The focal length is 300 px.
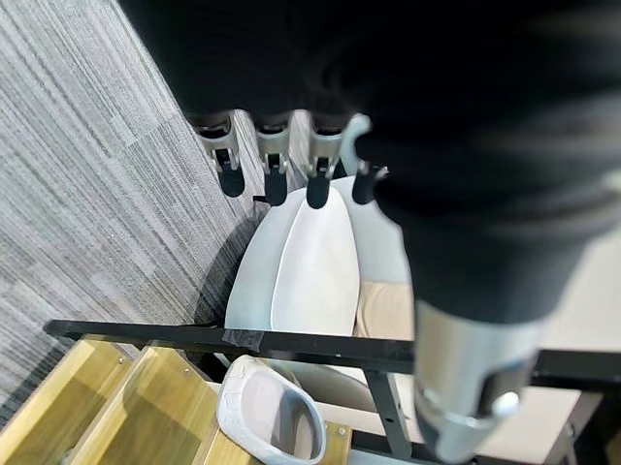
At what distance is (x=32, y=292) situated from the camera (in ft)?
1.821

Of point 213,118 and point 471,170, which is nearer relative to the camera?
point 471,170

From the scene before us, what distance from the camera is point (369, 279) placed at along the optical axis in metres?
1.242

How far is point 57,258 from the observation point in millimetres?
593

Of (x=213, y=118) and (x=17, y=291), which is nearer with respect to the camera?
(x=213, y=118)

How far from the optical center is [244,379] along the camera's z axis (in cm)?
36.0

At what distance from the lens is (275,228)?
3.076 feet

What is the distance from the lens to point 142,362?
0.453 m

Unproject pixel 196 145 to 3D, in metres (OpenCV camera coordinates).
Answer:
(-0.364, -0.326, 0.923)

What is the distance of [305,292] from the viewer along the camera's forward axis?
74.1cm

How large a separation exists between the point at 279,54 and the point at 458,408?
0.093 metres

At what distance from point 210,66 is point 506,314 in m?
0.084

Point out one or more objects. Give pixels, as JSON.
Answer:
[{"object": "seat", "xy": [310, 262]}]

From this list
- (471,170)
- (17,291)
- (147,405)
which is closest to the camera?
(471,170)

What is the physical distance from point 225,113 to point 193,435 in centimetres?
57.3

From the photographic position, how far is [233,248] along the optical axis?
105.4 cm

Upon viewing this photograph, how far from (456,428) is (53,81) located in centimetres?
85.0

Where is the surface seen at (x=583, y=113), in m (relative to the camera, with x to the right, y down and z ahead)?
(0.041, -0.021, 0.045)
